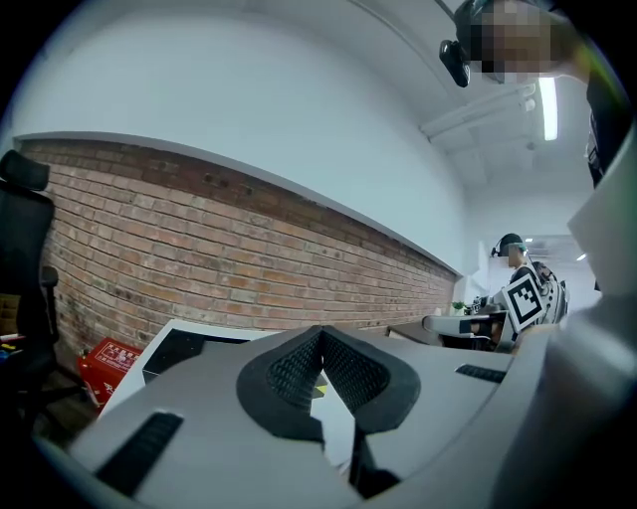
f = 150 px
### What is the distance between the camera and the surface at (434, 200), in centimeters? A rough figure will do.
120 centimeters

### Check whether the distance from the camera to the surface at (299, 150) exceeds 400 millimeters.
Yes

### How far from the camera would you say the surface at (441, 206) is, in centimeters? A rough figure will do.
129 centimeters

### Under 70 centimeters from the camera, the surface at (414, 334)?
No

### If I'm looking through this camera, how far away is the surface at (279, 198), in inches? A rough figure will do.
26 inches

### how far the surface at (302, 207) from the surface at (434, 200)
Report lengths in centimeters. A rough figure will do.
132 centimeters

